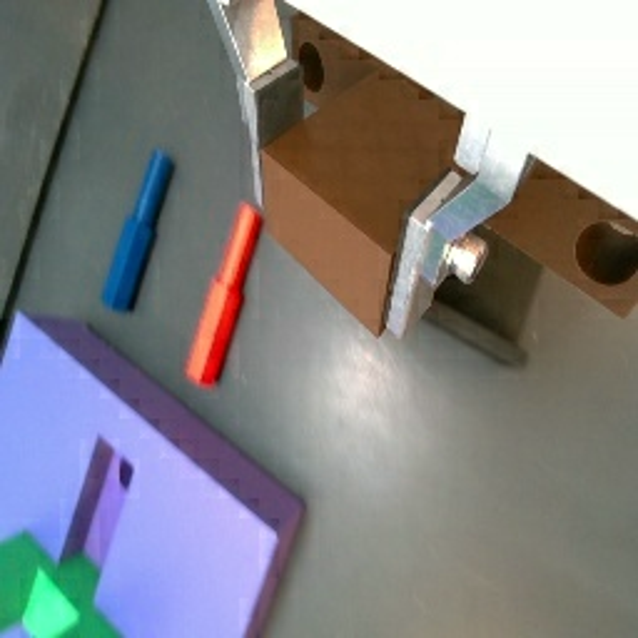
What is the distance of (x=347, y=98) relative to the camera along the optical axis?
0.561ft

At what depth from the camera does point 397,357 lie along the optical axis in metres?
0.257

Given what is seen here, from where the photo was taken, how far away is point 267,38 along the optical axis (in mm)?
143

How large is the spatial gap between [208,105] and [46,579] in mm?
278

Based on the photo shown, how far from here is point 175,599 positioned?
23.5 cm

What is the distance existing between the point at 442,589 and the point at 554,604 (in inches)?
2.42

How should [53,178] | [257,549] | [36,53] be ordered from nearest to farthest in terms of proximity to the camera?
[257,549] < [36,53] < [53,178]

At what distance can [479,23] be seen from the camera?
63 mm

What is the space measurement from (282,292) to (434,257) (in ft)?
0.592

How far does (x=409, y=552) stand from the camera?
24.8 centimetres

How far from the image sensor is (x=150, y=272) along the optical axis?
31.8cm

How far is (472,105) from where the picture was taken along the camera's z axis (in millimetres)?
71

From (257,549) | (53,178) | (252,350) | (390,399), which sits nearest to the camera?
(257,549)

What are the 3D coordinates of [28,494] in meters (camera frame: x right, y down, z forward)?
(-0.200, 0.092, 0.273)

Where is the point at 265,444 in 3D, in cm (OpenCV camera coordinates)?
(-3.3, 6.6, 28.1)

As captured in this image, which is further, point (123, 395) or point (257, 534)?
point (123, 395)

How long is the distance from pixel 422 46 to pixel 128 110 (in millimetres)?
332

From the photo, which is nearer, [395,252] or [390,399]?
[395,252]

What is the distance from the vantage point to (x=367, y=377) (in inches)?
10.31

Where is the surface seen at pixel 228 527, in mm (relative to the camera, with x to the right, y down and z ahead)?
(-49, 90, 227)

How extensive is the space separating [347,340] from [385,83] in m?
0.128

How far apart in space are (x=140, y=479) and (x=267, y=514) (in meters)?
0.084

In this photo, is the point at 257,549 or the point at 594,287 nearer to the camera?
the point at 594,287
